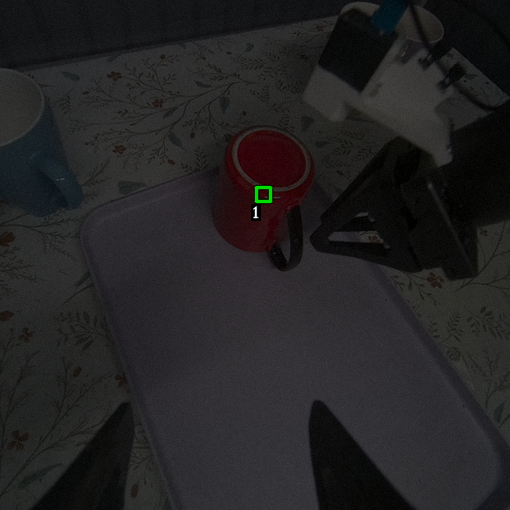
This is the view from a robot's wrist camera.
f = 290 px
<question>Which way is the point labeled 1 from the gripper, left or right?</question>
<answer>right</answer>
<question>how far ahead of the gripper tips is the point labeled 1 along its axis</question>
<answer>about 17.0 cm</answer>
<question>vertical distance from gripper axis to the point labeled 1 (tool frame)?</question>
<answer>up: 2.3 cm</answer>
